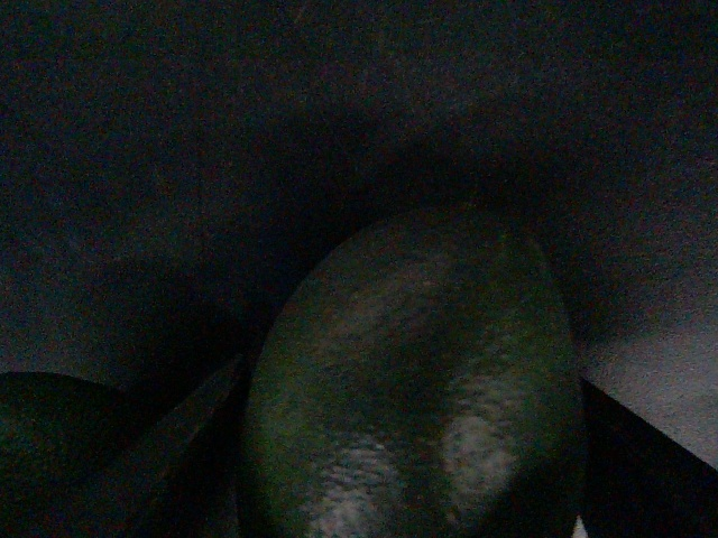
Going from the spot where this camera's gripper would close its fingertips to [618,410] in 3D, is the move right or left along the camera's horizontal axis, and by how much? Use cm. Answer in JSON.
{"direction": "right", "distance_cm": 3.7}

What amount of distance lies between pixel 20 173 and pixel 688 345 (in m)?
0.174

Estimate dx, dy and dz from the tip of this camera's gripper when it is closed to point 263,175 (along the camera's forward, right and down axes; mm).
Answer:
(11, -32, -47)

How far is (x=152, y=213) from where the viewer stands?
0.119 metres

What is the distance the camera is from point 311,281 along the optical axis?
0.259 ft

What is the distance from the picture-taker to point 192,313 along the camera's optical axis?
12.1 centimetres

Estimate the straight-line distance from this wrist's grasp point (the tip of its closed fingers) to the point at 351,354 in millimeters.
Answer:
37

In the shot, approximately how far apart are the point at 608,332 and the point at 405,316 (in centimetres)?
5.8

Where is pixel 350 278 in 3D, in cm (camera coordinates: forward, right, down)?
(7.1, -0.1, 0.1)

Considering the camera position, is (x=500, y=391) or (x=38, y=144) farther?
(x=38, y=144)

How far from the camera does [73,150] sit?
120 millimetres

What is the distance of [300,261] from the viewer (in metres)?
0.112

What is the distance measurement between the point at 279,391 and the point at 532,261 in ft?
0.153

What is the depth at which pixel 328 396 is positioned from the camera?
65 mm

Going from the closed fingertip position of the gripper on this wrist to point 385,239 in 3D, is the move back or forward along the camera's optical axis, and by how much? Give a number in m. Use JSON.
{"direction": "back", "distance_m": 0.025}

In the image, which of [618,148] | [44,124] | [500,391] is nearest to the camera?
[500,391]

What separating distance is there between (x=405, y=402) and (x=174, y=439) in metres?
0.037

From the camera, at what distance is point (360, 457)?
0.200 ft

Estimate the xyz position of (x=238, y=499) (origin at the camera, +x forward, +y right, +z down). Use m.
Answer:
(0.073, -0.020, 0.037)

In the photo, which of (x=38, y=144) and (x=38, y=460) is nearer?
(x=38, y=460)

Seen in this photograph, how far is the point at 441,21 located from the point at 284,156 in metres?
0.047

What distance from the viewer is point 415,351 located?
0.209ft

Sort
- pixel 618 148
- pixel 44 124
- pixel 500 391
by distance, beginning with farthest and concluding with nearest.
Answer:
pixel 44 124 > pixel 618 148 > pixel 500 391

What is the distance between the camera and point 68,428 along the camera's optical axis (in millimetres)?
84

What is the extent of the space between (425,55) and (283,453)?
0.087 metres

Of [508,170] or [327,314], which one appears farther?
[508,170]

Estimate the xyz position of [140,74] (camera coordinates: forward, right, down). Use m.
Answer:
(0.114, -0.056, -0.051)
